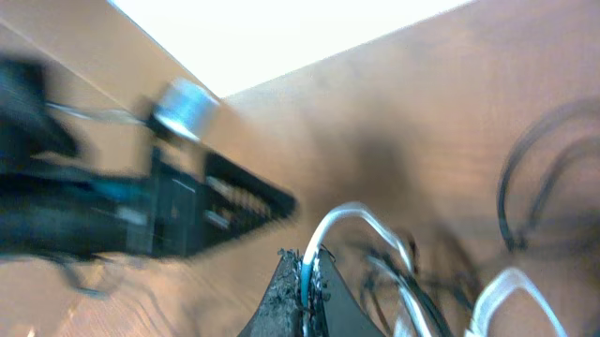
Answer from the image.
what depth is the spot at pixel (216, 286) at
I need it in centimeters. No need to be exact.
40
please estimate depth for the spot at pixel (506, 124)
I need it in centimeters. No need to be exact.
26
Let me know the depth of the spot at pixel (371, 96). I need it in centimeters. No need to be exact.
40
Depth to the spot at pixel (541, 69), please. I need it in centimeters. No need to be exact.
27
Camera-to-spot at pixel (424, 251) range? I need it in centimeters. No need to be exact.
25
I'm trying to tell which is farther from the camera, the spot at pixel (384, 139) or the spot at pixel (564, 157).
spot at pixel (384, 139)
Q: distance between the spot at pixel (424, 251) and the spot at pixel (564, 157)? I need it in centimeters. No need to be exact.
12
